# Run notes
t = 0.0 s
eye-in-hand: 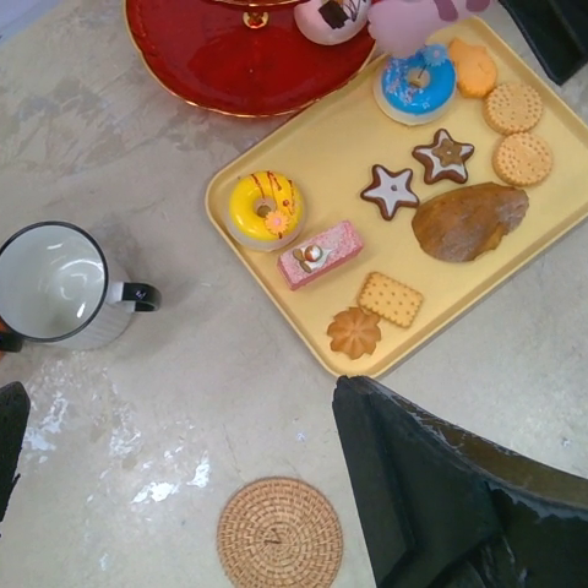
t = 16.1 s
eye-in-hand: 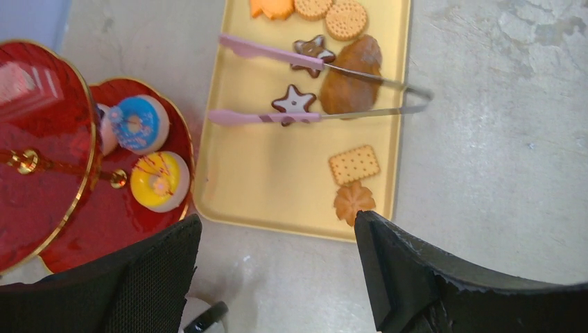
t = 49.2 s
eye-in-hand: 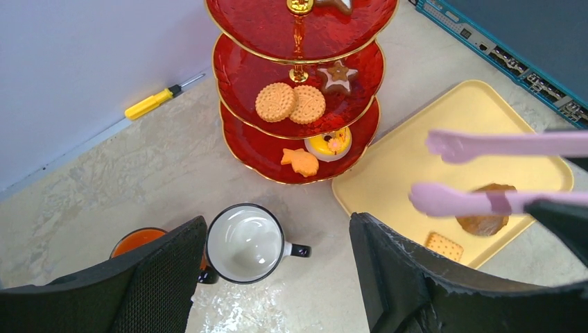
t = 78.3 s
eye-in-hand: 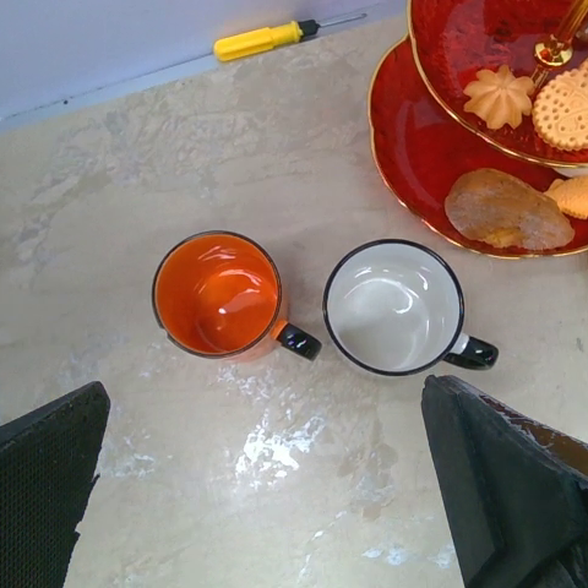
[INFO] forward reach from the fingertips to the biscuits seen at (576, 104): 8.4 inches
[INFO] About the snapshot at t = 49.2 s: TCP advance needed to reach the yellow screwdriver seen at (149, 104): 12.7 inches
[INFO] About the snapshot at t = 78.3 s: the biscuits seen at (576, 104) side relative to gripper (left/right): Right
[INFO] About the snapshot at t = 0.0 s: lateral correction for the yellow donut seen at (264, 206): Right
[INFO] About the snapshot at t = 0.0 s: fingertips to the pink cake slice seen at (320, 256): 11.3 inches
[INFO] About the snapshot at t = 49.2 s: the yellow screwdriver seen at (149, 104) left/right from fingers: Left by 9.3 inches
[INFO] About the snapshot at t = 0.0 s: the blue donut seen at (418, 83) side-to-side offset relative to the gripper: Right by 7.1 inches
